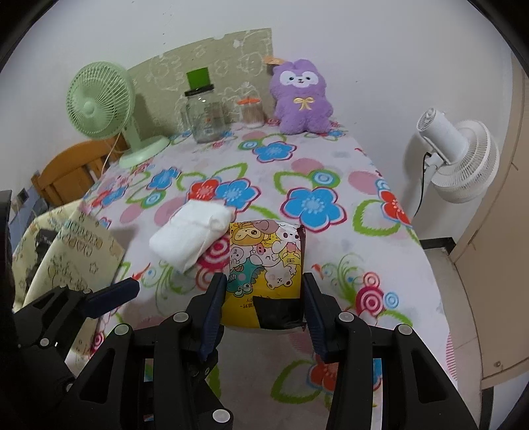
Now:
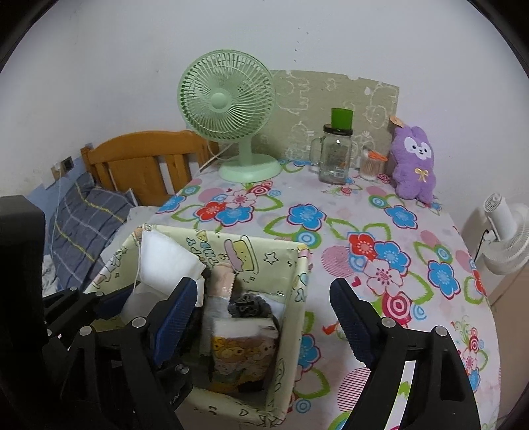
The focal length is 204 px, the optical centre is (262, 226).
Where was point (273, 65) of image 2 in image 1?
[146, 55]
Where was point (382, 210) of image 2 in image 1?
[250, 151]
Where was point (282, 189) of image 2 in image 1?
[157, 162]
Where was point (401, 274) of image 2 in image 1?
[237, 210]
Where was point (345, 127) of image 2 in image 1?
[203, 84]
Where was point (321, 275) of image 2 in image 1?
[148, 228]
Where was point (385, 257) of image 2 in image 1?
[224, 196]
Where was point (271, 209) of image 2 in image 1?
[139, 182]
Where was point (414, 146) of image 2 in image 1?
[291, 78]
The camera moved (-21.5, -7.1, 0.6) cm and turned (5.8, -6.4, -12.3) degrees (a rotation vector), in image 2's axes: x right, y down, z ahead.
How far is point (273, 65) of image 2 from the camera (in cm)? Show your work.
Same point in image 1: (146, 55)
Lens distortion: too large to triangulate
Estimated depth ~ 44.3 cm
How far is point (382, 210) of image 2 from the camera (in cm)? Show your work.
Same point in image 1: (250, 151)
Lens distortion: too large to triangulate
Estimated depth ~ 38.7 cm
